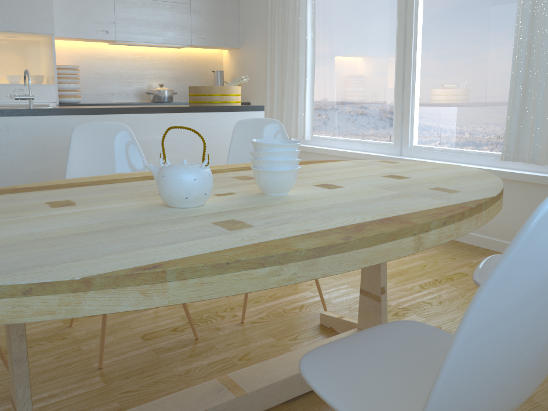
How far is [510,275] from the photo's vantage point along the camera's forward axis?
692 millimetres

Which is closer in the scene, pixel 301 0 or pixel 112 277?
pixel 112 277

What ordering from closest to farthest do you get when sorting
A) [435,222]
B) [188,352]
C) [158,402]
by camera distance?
[435,222], [158,402], [188,352]

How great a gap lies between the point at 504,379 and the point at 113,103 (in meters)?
4.59

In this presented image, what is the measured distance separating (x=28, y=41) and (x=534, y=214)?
16.9 feet

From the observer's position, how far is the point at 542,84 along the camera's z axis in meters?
2.91

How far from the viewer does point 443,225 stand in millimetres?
1243

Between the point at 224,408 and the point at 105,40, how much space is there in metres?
4.25

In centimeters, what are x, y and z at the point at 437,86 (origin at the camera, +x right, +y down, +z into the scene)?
(120, -87, 373)

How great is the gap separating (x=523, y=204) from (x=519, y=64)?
867 mm

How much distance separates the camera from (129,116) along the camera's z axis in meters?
3.08

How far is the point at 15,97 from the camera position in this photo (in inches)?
108

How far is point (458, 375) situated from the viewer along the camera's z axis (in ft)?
2.44

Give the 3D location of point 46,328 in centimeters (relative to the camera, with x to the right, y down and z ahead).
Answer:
(-101, 54, 232)

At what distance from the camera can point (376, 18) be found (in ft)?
13.5

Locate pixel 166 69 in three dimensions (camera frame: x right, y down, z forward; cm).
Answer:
(-119, -151, 563)

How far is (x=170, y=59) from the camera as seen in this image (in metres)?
5.63

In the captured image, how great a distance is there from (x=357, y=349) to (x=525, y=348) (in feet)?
1.41

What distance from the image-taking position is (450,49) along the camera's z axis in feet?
11.8

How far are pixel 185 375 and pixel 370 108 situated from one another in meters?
3.00

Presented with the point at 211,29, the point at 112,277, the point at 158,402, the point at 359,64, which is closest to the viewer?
the point at 112,277

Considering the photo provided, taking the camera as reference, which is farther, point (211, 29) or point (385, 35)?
point (211, 29)

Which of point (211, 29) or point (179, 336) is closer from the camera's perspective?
point (179, 336)
